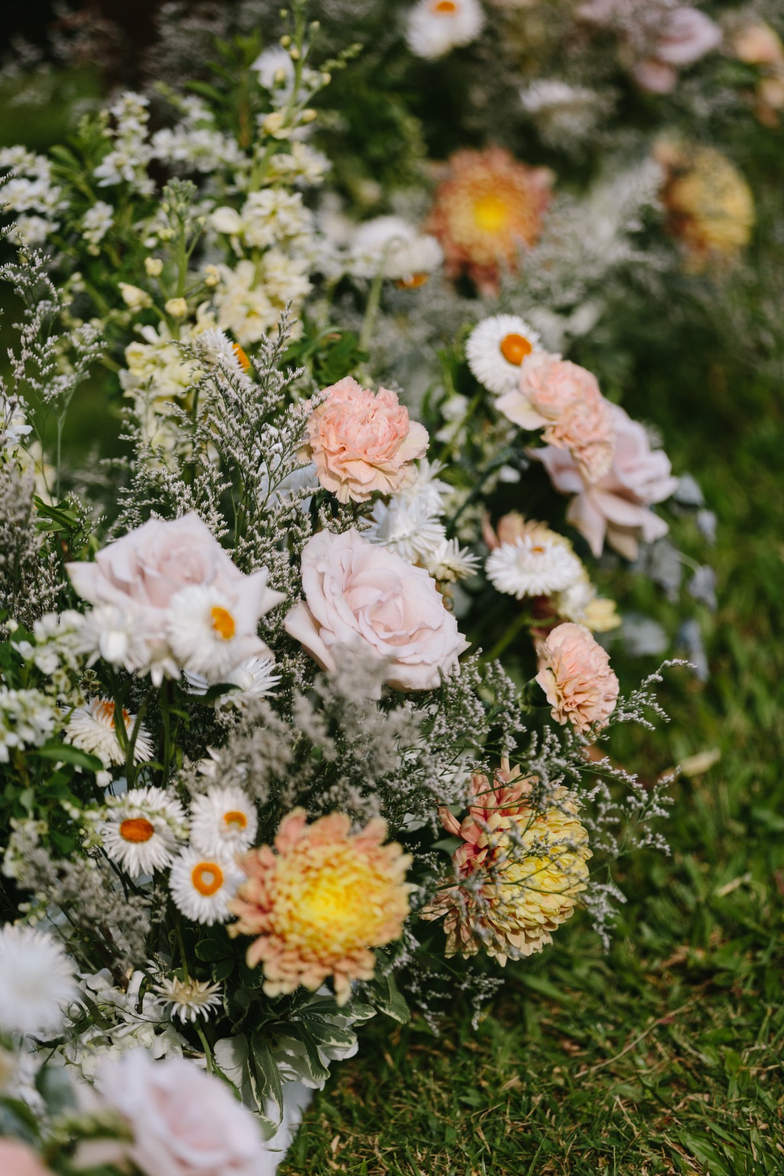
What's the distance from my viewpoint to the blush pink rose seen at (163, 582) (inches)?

Looking through the camera, the blush pink rose seen at (163, 582) is about 25.6 in away.

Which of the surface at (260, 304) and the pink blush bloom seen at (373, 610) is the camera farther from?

Of the surface at (260, 304) and the pink blush bloom seen at (373, 610), the camera is farther from the surface at (260, 304).

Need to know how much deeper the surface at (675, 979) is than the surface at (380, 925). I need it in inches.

The range offset of the surface at (675, 979) beyond the surface at (380, 925) is 12.8 in.

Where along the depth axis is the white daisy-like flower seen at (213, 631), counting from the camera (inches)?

The camera sees the white daisy-like flower seen at (213, 631) at a depth of 25.2 in.

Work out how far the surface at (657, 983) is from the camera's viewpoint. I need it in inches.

Along the camera's viewing axis, the surface at (657, 983) is 37.8 in out.

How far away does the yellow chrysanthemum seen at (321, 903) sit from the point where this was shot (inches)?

From where the picture was taken, the yellow chrysanthemum seen at (321, 903) is about 25.0 in away.

